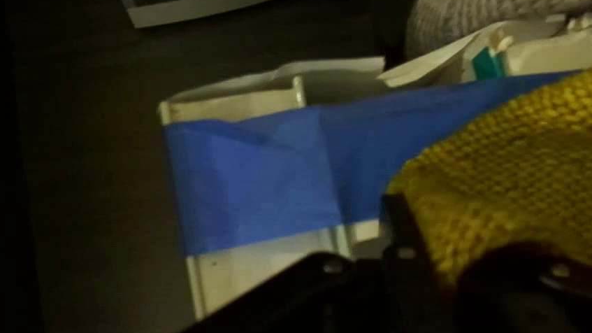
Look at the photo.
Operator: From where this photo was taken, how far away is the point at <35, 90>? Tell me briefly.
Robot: The depth is 17.4 inches.
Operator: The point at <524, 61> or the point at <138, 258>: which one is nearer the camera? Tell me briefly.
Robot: The point at <524, 61>, it seems.
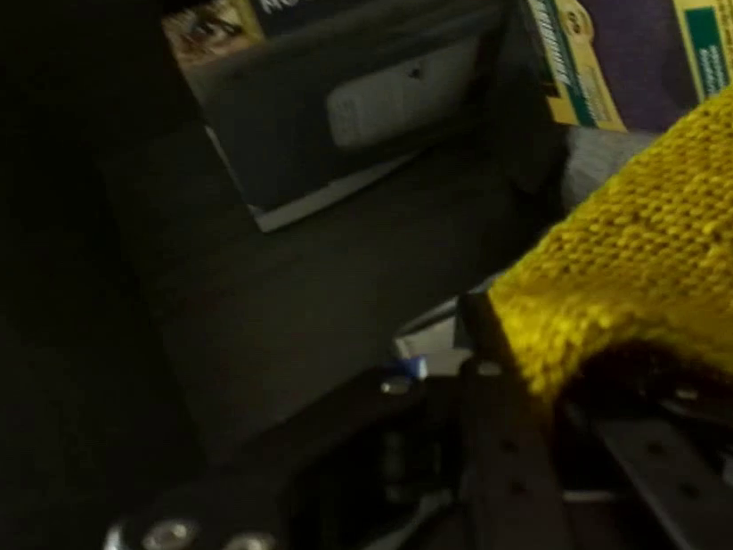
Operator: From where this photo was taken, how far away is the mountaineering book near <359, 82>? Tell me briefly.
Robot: The depth is 16.2 inches.
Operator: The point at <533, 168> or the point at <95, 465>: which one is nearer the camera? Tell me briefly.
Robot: The point at <95, 465>, it seems.
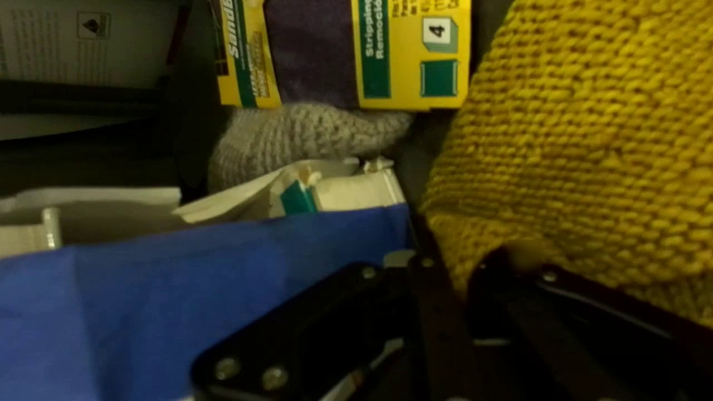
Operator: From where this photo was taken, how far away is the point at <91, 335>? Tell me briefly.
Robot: The depth is 4.1 inches.
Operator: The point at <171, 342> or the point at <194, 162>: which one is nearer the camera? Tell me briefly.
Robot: The point at <171, 342>, it seems.
